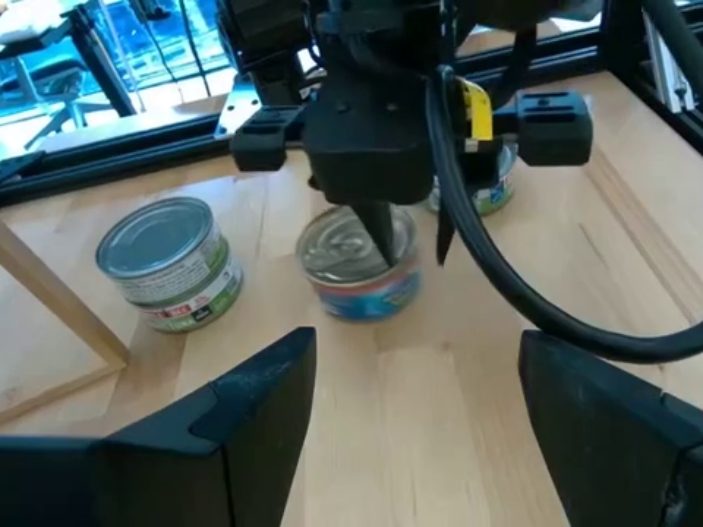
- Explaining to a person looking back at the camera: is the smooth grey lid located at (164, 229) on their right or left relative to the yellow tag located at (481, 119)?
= right
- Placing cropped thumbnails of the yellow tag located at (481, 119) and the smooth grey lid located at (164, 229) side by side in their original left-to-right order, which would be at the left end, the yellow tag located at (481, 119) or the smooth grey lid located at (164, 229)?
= the smooth grey lid
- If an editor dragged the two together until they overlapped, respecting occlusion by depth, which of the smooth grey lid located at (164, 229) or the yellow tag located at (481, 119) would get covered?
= the smooth grey lid
